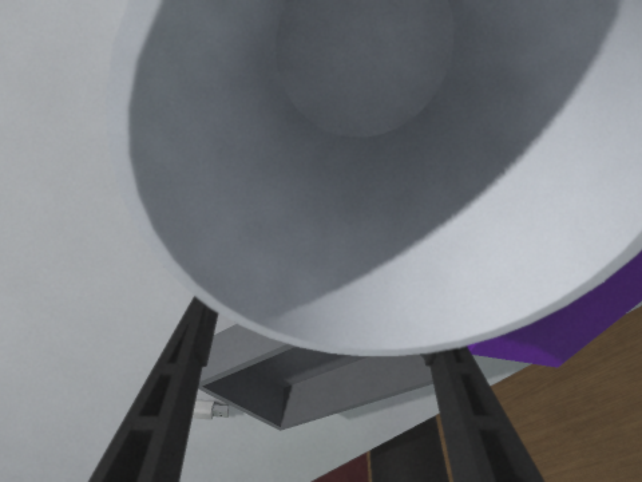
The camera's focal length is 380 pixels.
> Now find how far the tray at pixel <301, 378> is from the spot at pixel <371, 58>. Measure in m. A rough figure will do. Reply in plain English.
~0.22 meters
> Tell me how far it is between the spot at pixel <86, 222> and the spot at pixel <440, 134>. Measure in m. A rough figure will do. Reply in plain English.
Estimated: 0.16 meters.
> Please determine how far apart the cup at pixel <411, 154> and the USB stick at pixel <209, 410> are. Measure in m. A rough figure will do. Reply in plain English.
Roughly 0.26 meters.
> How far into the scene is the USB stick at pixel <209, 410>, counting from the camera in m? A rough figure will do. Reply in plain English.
Depth: 0.30 meters.
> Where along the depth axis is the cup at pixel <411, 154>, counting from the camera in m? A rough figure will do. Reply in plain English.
Depth: 0.13 meters.
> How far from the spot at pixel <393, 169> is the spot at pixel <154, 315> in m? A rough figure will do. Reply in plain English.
About 0.18 meters.
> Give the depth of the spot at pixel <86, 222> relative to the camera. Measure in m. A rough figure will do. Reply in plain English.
The depth is 0.18 meters.
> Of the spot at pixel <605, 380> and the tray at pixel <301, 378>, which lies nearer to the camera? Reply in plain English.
It's the tray at pixel <301, 378>.
